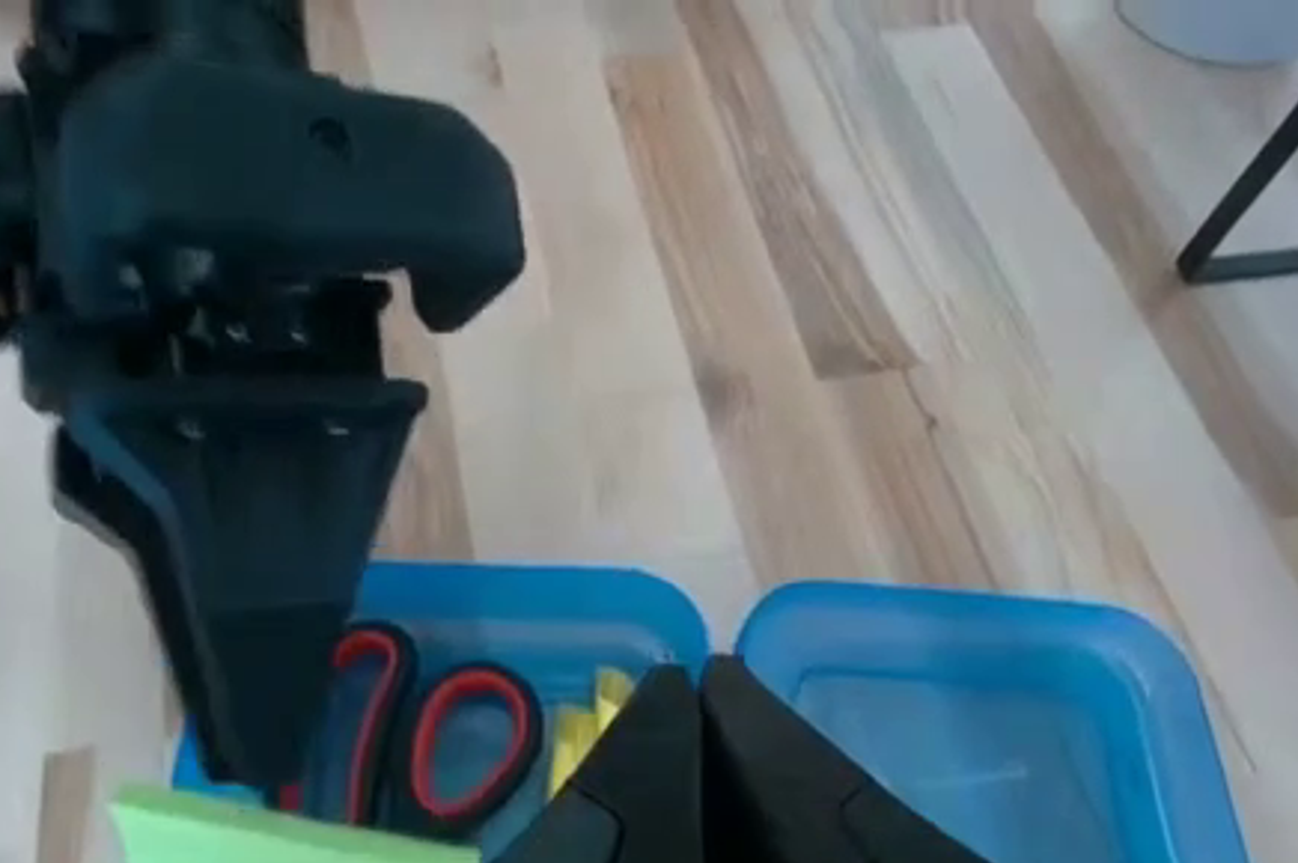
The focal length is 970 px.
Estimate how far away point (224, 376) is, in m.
0.162
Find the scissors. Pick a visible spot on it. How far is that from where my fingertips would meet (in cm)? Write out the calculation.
Where the fingertips would meet: at (680, 705), depth ~ 10.9 cm
Scissors: at (415, 703), depth ~ 28.4 cm
Forward = object depth - fingertip depth = 28.4 - 10.9 = 17.5 cm
Right of the fingertips ~ -6.1 cm
Down from the fingertips ~ 2.9 cm
Straight-line distance = sqrt(forward**2 + right**2 + down**2) = sqrt(17.5**2 + (-6.1)**2 + 2.9**2) = 18.8 cm
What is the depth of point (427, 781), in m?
0.273
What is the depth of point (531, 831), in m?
0.067
